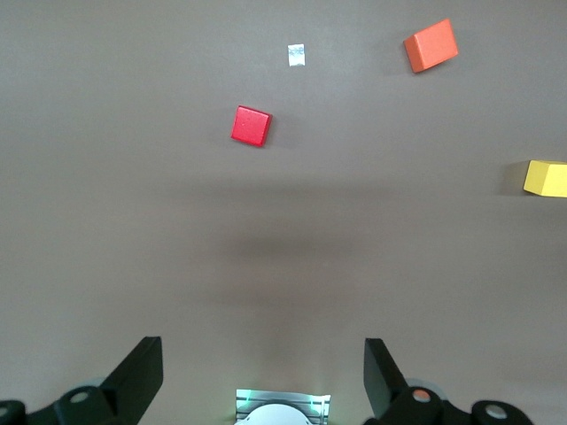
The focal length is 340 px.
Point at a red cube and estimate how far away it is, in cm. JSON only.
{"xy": [252, 127], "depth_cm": 52.4}
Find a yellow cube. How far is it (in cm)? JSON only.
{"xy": [546, 178], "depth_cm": 51.4}
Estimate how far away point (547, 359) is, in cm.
67.5
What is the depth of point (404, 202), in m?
0.58
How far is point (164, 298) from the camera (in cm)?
66.3
